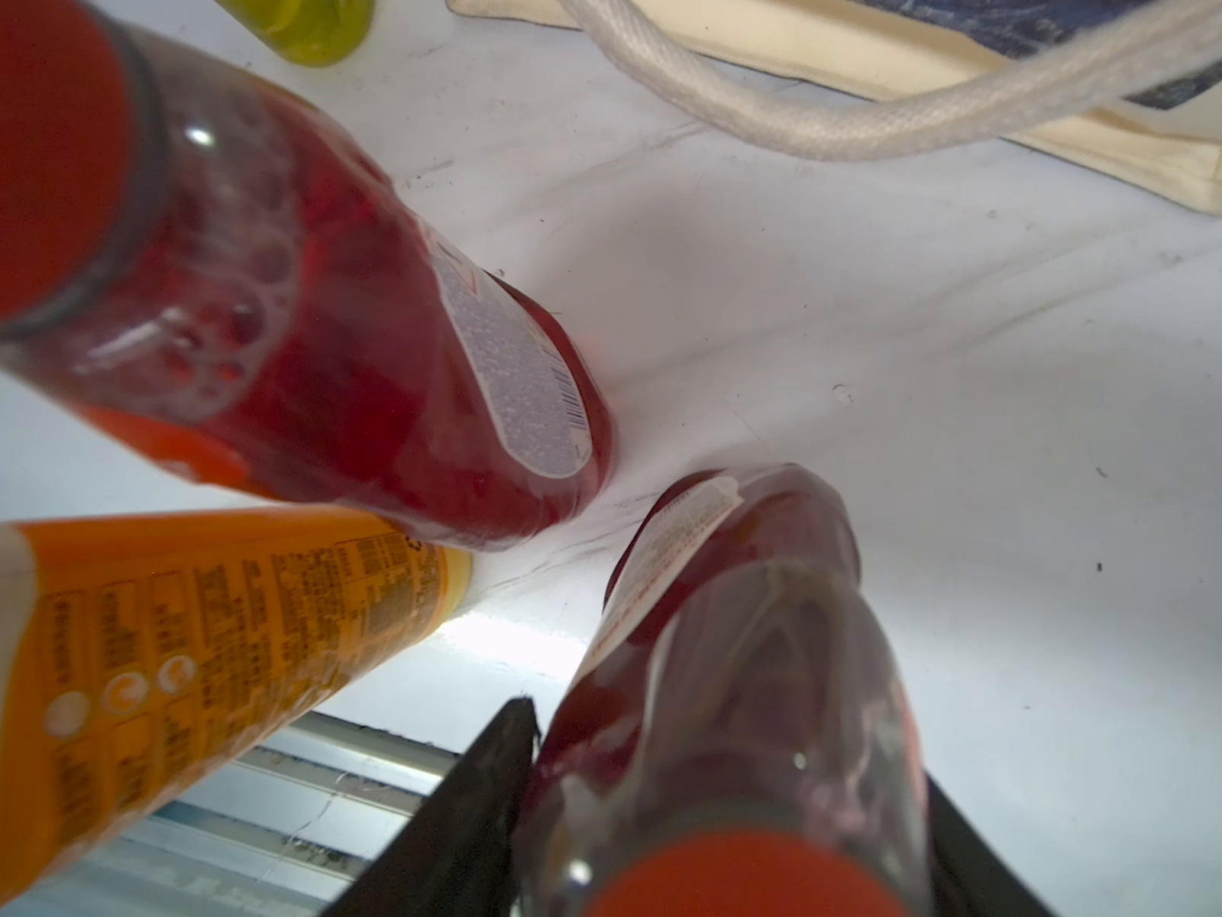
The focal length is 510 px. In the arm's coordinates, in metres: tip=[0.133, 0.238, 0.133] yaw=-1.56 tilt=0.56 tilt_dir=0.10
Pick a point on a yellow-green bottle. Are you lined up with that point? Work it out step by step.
Yellow-green bottle: pixel (312, 33)
Where the gripper would land: (703, 598)
Gap right in the image ≈ -0.173 m
Gap up in the image ≈ 0.228 m
Image right, in the arm's axes = (cos(yaw), sin(yaw)) = (cos(-1.56), sin(-1.56)) = (0.011, -1.000)
Image up, in the arm's axes = (-sin(yaw), cos(yaw)) = (1.000, 0.011)
Move = gap right × image right + gap up × image up = -0.173 × (0.011, -1.000) + 0.228 × (1.000, 0.011) = (0.226, 0.176) m
New position = tip + move = (0.133, 0.238) + (0.226, 0.176) = (0.359, 0.414) m
Length of the move = √(0.226² + 0.176²) = 0.286 m
Lined up (within 0.02 m)? 0.286 ≥ 0.02, so no
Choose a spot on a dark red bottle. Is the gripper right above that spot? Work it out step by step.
Dark red bottle: pixel (215, 284)
Where the gripper would land: (703, 598)
Gap right in the image ≈ -0.046 m
Gap up in the image ≈ 0.061 m
Image right, in the arm's axes = (cos(yaw), sin(yaw)) = (cos(-1.56), sin(-1.56)) = (0.011, -1.000)
Image up, in the arm's axes = (-sin(yaw), cos(yaw)) = (1.000, 0.011)
Move = gap right × image right + gap up × image up = -0.046 × (0.011, -1.000) + 0.061 × (1.000, 0.011) = (0.060, 0.047) m
New position = tip + move = (0.133, 0.238) + (0.060, 0.047) = (0.193, 0.285) m
Length of the move = √(0.060² + 0.047²) = 0.076 m
Lined up (within 0.02 m)? 0.076 ≥ 0.02, so no
